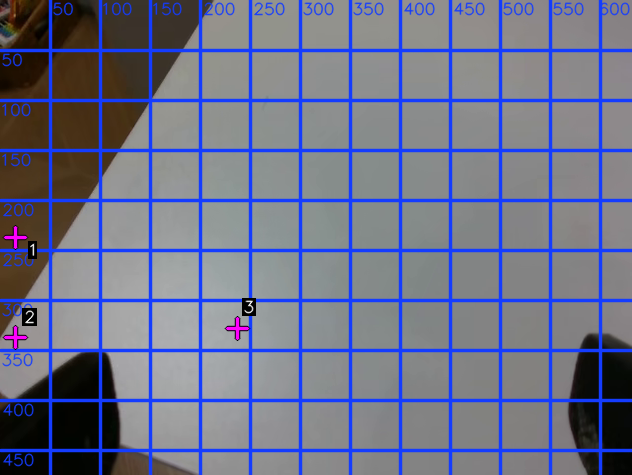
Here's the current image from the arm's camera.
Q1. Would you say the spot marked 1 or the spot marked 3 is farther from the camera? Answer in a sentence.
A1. Seen from the camera, of the spot marked 1 and the spot marked 3 the further one is the spot marked 1.

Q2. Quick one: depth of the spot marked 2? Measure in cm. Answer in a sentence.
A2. The camera is separated from the spot marked 2 by 35.9 cm.

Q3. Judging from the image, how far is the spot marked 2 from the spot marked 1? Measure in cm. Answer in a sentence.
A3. The real-world distance between the spot marked 2 and the spot marked 1 is approximately 104.0 cm.

